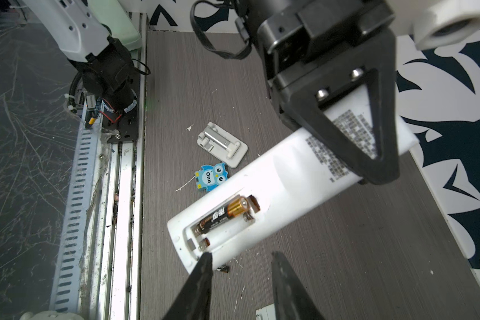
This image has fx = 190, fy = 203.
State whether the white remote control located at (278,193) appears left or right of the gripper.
Right.

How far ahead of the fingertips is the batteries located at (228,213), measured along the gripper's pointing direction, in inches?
1.5 inches.

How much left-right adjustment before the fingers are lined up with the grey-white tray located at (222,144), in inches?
Left by 1.7 inches.

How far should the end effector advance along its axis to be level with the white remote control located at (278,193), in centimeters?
4.3 centimeters.

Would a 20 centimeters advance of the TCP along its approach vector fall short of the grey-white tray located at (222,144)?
Yes.

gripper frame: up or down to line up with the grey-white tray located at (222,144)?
Down.

